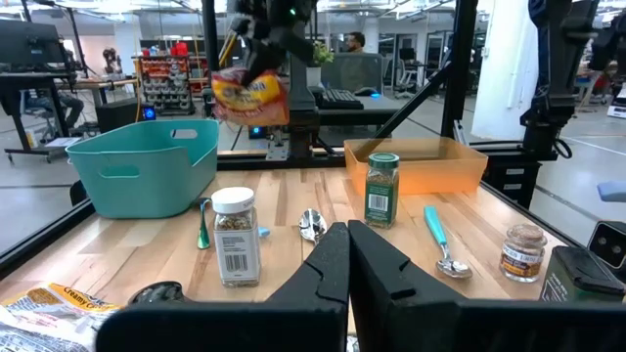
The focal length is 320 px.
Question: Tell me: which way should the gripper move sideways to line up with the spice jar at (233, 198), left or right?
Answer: Left.

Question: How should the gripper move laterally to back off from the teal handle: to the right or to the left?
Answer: Left.

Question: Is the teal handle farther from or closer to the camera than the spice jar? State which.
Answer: Farther.

